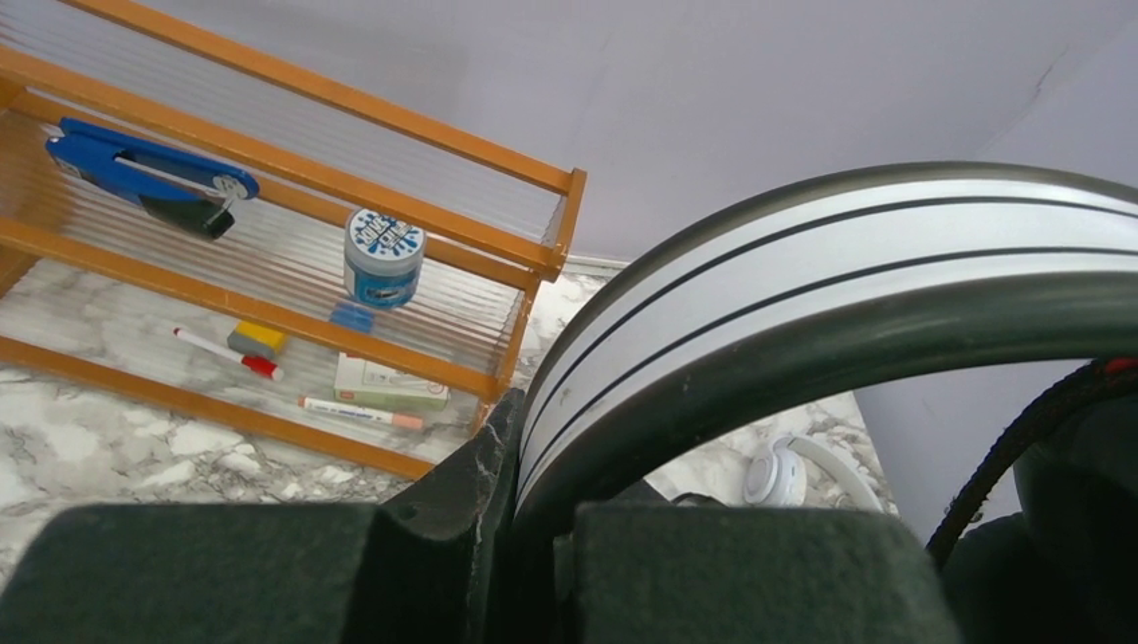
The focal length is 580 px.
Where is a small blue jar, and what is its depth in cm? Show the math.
Location: (385, 242)
Edge pixels: (345, 252), (419, 269)
Size in pixels = √((419 - 345)² + (269 - 252)²) = 76 px
True size ≈ 5.9 cm
Distance from the camera = focal length × true size / size in pixels = 580 × 5.9 / 76 = 45.0 cm
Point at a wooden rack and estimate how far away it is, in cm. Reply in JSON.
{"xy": [448, 338], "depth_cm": 65.2}
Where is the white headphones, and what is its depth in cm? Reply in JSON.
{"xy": [776, 472], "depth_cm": 67.1}
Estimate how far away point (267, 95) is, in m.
0.427
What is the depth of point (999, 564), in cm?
12.6
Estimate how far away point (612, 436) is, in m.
0.072
